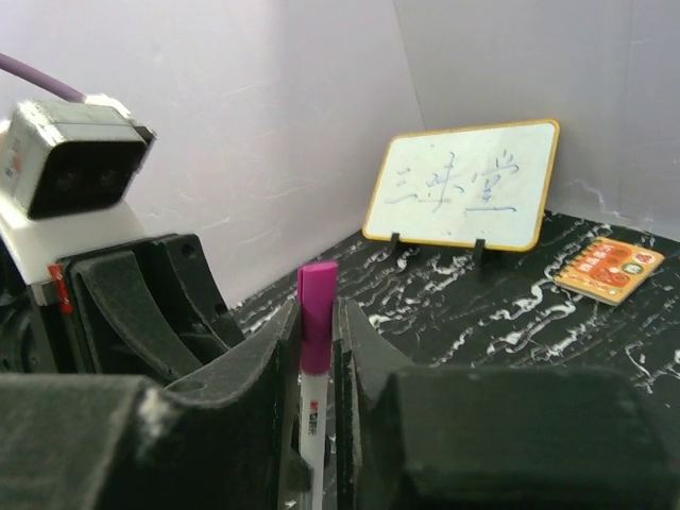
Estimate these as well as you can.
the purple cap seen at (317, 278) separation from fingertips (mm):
13
